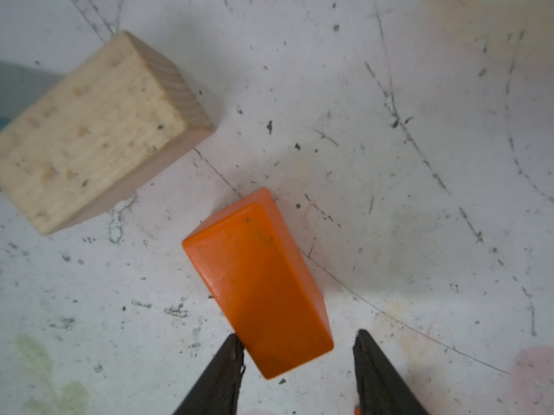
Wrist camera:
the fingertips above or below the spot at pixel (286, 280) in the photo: Below.
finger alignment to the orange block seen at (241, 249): 0.018 m to the left, 0.040 m up.
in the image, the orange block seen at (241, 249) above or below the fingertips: Above.
